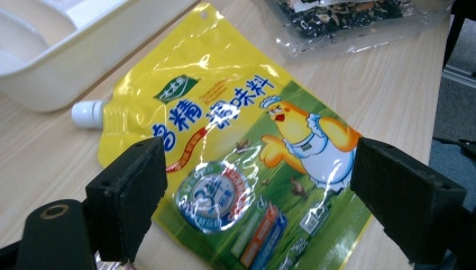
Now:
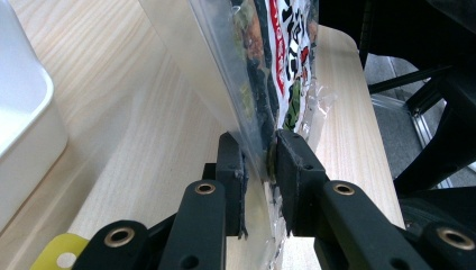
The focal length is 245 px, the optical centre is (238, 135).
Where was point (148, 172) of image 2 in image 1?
[246, 17]
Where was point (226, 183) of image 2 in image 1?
on the gripper
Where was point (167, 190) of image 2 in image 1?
[255, 27]
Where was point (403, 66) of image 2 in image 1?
out of view
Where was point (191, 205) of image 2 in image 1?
on the gripper
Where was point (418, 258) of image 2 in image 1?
on the gripper
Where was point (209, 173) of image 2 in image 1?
on the gripper
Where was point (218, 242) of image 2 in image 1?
on the gripper
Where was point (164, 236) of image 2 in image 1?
on the gripper
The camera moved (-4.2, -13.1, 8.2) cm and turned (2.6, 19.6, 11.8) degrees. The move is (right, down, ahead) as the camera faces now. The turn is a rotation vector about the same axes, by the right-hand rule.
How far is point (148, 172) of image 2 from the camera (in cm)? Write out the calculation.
Match in image 1: (246, 17)
Lens distortion: small
With the camera's turn undone = (246, 17) rotated by (-2.6, -19.6, -11.8) degrees = (136, 33)
Shift in y = 33 − 172 = -139 px
Pixels from centre = 33 − 135 = -102 px
Depth = (focal length × move down − pixels from centre × move ahead) ÷ shift = (245 × (-13.1) − (-102) × 8.2) ÷ (-139) = (-3209.5 − (-836.4)) ÷ (-139) = -2373.1 ÷ (-139) = 17.1 cm
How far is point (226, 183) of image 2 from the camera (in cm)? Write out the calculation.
Match in image 1: it moves with the camera, so can't triangulate
Estimated depth ≈ 7.6 cm
